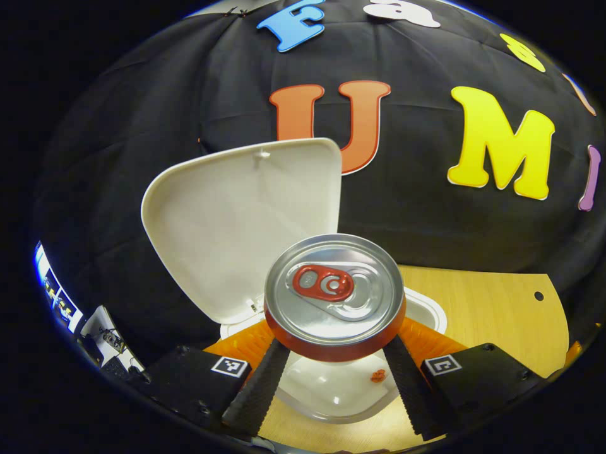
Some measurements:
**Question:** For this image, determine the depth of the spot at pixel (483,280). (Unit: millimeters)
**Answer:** About 424 millimeters.

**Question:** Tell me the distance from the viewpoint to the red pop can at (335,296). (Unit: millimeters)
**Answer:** Approximately 89 millimeters.

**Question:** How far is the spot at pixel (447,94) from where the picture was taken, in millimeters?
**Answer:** Looks like 272 millimeters.

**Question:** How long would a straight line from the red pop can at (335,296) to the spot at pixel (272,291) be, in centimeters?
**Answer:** Roughly 3.2 centimeters in a straight line.

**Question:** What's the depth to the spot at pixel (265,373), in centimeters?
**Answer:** 7.2 centimeters from the camera.

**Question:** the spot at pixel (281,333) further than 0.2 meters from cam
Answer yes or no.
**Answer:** No.

